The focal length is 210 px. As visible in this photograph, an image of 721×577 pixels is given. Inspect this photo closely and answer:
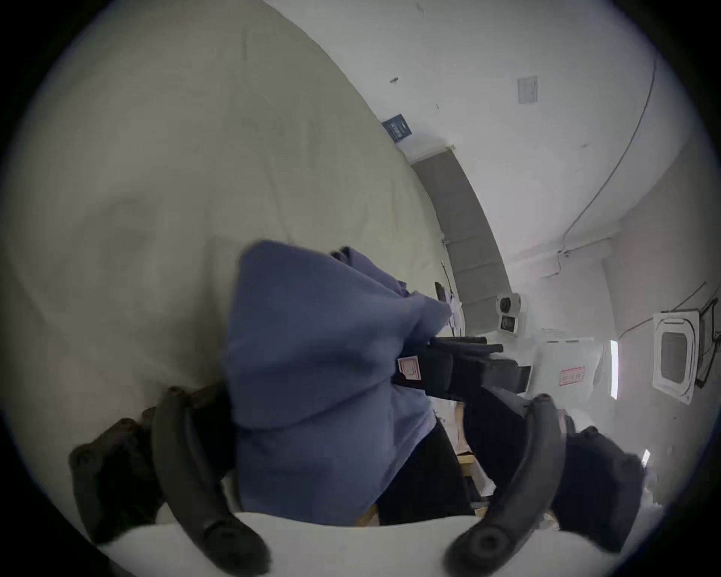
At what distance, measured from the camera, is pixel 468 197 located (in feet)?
3.370

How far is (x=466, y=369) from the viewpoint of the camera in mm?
132

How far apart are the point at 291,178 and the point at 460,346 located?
0.194 meters

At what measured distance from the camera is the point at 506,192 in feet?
5.478

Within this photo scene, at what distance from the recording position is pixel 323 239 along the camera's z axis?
7.00 inches

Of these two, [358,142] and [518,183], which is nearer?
[358,142]

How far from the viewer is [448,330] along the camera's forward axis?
0.702 metres

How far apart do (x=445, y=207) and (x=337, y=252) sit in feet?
3.605

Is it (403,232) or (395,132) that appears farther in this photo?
(395,132)

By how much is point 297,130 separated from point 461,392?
11.19 inches

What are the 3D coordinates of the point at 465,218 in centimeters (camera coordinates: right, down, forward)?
(56.1, -38.0, 101.9)

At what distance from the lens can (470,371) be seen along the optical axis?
128 mm

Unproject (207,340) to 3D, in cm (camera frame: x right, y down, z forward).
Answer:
(-6.8, 2.3, 7.7)

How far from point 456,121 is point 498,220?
1710 mm

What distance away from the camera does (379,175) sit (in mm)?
409

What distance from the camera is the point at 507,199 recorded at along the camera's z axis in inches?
70.52

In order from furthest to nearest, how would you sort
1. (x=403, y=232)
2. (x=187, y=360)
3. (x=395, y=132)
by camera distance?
(x=395, y=132) → (x=403, y=232) → (x=187, y=360)

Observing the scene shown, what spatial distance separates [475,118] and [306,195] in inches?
57.02

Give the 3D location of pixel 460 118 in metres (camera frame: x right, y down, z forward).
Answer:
(0.605, -1.041, 0.932)

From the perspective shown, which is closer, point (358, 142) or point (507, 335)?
point (507, 335)

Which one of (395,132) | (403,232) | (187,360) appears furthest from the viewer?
(395,132)

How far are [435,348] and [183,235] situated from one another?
0.181 m

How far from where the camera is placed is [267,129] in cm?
13.7
